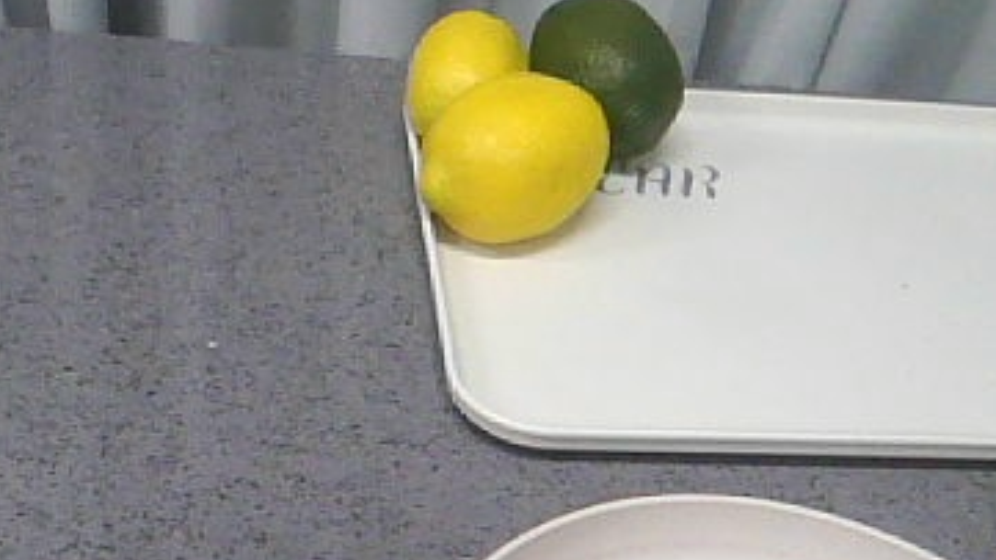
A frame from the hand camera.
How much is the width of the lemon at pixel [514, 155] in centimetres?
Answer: Just about 7.3 centimeters.
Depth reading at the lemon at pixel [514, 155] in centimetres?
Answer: The depth is 51.9 centimeters.
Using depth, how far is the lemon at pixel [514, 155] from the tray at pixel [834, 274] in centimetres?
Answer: approx 15.3 centimeters
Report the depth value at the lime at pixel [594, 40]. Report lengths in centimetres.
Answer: Around 57.9 centimeters.
